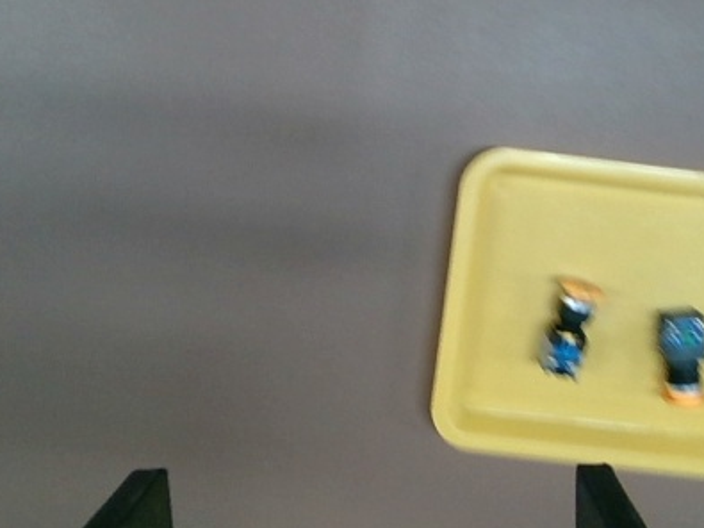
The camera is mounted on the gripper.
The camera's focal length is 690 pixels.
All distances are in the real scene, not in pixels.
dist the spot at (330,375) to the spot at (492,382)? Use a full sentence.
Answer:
The straight-line distance between the spot at (330,375) and the spot at (492,382) is 145 millimeters.
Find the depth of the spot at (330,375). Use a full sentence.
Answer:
The range from the camera to the spot at (330,375) is 630 millimeters.
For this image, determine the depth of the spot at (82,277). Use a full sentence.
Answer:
In camera coordinates, the spot at (82,277) has a depth of 631 millimeters.
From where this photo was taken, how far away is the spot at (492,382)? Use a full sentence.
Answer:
From the viewpoint of this photo, the spot at (492,382) is 615 millimeters away.
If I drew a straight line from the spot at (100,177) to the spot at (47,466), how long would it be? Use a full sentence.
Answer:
Going straight from the spot at (100,177) to the spot at (47,466) covers 284 millimeters.
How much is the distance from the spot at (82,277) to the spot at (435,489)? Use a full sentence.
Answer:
The direct distance between the spot at (82,277) and the spot at (435,489) works out to 372 millimeters.
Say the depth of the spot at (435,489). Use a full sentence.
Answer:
The distance from the camera to the spot at (435,489) is 648 millimeters.
